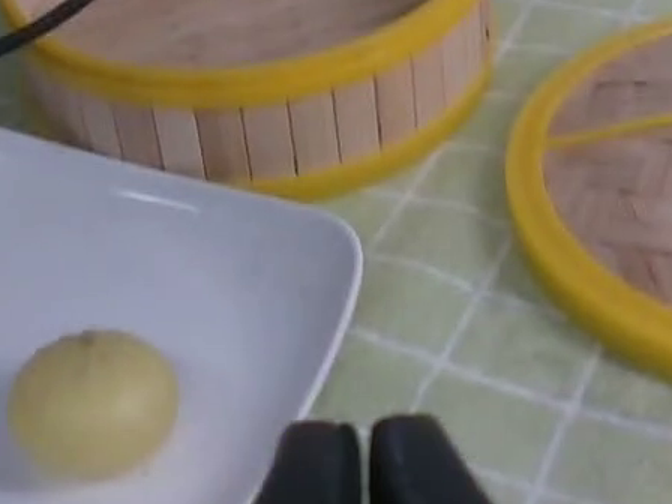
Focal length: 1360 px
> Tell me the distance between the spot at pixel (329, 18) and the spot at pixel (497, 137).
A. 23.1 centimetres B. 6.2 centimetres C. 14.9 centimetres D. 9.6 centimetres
D
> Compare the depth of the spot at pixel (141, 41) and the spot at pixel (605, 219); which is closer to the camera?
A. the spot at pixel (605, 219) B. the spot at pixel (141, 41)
A
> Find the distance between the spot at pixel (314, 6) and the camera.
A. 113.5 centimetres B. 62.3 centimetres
B
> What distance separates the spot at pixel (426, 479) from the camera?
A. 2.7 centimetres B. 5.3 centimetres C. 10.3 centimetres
C
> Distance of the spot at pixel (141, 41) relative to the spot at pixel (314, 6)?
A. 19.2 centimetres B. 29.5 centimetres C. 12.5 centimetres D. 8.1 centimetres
D
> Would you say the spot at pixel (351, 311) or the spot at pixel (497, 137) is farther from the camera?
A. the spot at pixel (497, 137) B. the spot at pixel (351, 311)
A
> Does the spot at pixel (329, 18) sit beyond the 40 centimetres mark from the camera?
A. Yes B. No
A
